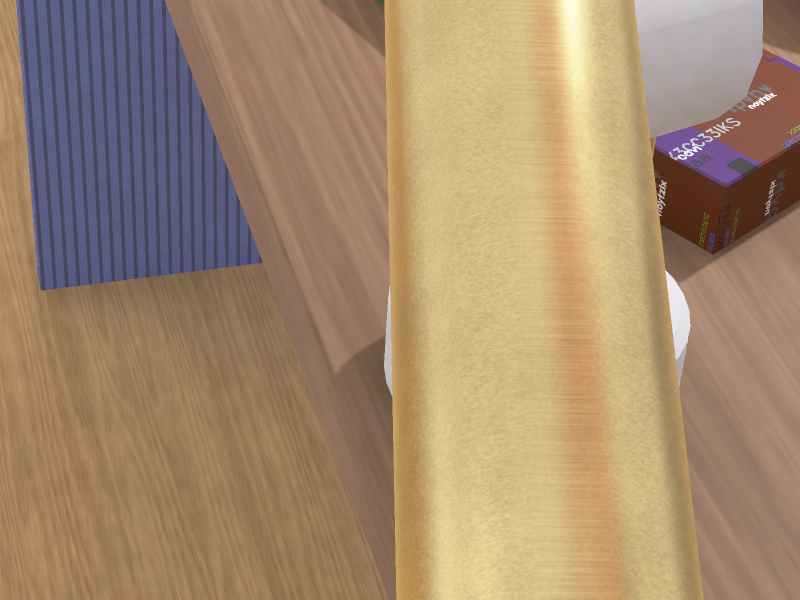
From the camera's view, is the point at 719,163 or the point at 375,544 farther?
the point at 719,163

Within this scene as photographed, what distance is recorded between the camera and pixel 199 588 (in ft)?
4.79

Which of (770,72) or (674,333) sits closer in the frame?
(674,333)

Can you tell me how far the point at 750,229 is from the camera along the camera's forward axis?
27.76 inches

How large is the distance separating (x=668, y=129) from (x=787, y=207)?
0.569ft

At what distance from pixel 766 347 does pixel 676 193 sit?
72mm

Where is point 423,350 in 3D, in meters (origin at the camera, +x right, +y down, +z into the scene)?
(0.004, 0.010, 0.365)

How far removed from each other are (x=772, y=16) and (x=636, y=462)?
527 mm

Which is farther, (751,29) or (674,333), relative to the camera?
(674,333)

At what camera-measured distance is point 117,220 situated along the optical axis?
171.3 centimetres

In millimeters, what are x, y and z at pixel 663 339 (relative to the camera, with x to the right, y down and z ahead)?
(50, 8, 370)

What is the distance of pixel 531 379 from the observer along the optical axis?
1.144 feet

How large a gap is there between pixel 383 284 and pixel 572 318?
1.036ft

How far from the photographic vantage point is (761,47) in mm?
545

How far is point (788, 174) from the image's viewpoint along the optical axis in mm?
706

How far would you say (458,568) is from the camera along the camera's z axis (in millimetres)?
335

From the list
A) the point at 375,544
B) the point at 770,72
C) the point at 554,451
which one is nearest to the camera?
the point at 554,451

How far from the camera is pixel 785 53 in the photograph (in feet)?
2.66

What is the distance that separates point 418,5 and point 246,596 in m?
1.09

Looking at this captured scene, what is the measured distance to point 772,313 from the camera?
66.9 cm

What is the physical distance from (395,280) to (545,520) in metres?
0.07

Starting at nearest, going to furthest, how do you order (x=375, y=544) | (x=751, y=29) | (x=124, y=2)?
(x=751, y=29), (x=375, y=544), (x=124, y=2)

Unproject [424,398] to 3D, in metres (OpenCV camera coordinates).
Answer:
(0.005, 0.018, 0.360)
